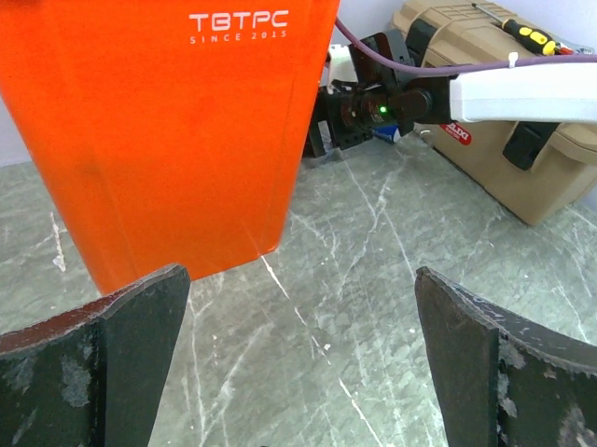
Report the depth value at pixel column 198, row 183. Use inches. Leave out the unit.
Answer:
15.4
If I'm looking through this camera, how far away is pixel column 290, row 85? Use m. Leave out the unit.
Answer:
0.354
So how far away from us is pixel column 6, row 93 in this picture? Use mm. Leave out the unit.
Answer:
271
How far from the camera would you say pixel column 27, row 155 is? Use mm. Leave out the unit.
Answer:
601
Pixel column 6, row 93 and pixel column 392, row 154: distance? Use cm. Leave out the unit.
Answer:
60.3
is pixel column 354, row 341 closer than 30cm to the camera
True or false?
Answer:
false
